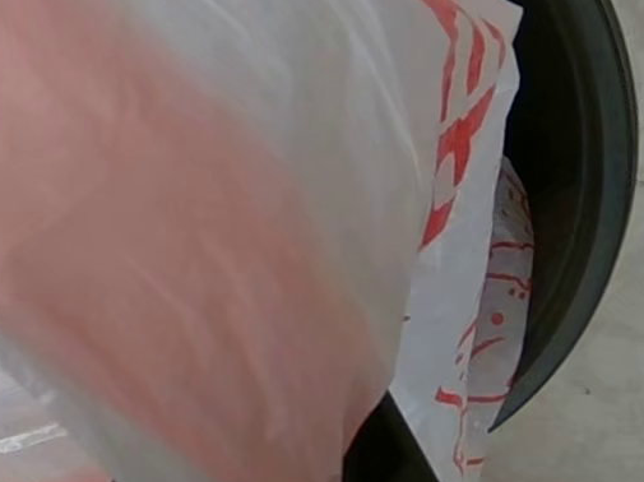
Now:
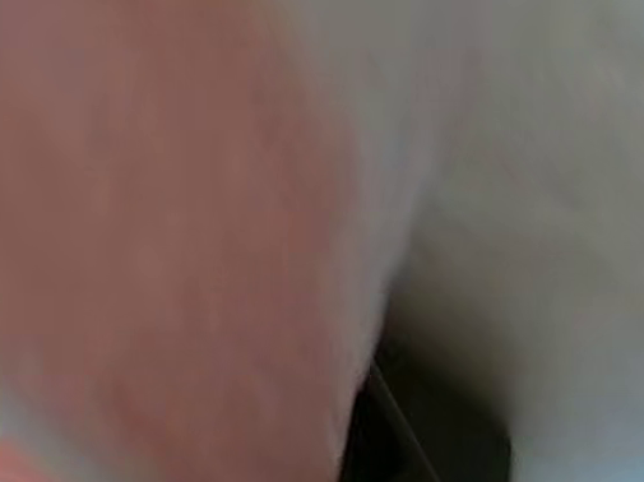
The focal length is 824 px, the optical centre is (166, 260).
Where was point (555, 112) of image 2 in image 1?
[536, 440]
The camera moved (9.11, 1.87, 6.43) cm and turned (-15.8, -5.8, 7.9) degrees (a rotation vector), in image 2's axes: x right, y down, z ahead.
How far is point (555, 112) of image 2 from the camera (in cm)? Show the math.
Same point in image 1: (536, 440)
Lens distortion: small
With the camera's turn undone = (536, 440) rotated by (15.8, 5.8, -7.9) degrees = (642, 153)
Shift in x = 642 - 555 = 87 px
Pixels from centre = 642 - 166 = 476 px
Depth = (focal length * move right - pixels from centre * move ahead) / shift = (824 * 9.11 - 476 * 6.43) / 87 = (7506.64 - 3060.68) / 87 = 4445.96 / 87 = 51.1 cm
